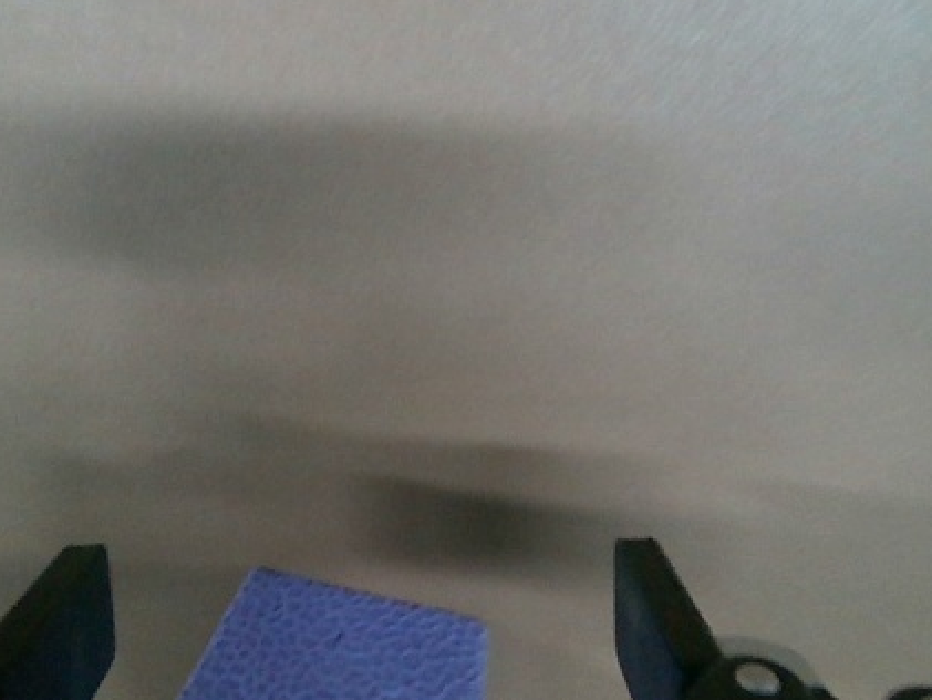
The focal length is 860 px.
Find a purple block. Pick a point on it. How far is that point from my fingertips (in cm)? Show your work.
Where the fingertips would meet: pixel (365, 552), depth ≈ 16.4 cm
Purple block: pixel (319, 674), depth ≈ 18.2 cm
Forward = object depth - fingertip depth = 18.2 - 16.4 = 1.8 cm
Right of the fingertips ≈ -1.1 cm
Down from the fingertips ≈ 3.3 cm
Straight-line distance = √(forward² + right² + down²) = √(1.8² + (-1.1)² + 3.3²) = 3.9 cm
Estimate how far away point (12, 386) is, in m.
0.20
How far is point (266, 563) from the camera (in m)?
0.21
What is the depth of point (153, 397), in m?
0.20
